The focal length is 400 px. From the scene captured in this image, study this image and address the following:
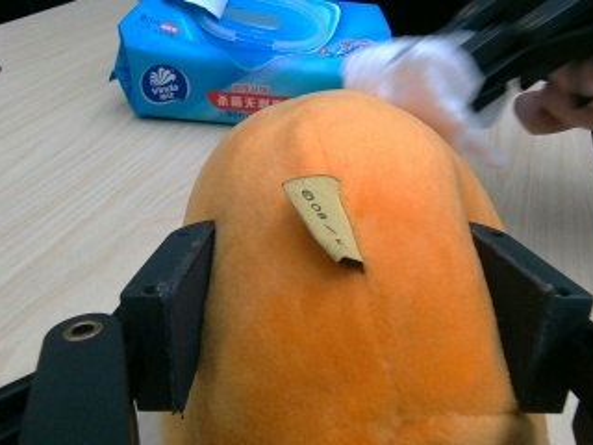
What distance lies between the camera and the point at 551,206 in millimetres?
255

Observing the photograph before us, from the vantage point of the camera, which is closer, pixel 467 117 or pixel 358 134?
pixel 358 134

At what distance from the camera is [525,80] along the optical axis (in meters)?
0.137

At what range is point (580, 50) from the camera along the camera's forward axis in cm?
12.9

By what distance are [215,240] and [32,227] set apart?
0.605ft

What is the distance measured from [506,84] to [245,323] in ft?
0.396

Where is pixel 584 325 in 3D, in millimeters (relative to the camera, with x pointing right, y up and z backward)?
(49, -17, -68)

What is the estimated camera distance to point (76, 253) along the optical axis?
208 millimetres

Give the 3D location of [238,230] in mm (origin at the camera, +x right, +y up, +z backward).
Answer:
(-12, -2, -84)

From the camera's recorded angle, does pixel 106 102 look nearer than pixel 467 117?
No

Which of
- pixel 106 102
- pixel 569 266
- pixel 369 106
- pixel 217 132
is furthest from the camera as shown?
pixel 106 102

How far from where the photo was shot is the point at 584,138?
32.2 cm

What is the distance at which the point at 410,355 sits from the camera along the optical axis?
68mm

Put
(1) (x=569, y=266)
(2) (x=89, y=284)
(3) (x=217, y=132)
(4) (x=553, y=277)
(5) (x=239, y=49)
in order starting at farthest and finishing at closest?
1. (3) (x=217, y=132)
2. (5) (x=239, y=49)
3. (1) (x=569, y=266)
4. (2) (x=89, y=284)
5. (4) (x=553, y=277)

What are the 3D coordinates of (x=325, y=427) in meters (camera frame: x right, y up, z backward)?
(0.005, -0.034, -0.066)

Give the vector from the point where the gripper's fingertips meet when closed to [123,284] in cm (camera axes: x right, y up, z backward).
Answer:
(-9.5, -2.4, -8.3)

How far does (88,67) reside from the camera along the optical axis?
0.369m

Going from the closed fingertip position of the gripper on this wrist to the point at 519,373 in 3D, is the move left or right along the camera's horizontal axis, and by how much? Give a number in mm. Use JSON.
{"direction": "right", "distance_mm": 30}

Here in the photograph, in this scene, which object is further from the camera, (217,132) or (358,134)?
(217,132)

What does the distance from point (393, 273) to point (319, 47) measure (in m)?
0.257

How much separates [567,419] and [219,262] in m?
0.159

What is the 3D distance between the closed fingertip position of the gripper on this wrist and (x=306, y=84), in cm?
18.9

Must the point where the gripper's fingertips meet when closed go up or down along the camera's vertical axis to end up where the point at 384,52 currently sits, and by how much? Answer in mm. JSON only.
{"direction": "up", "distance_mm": 59}

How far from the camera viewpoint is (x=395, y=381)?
6.7cm

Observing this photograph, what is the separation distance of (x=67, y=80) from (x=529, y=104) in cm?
35.7

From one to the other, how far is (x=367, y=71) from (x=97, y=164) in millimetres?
207

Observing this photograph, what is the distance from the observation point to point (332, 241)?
7.0cm
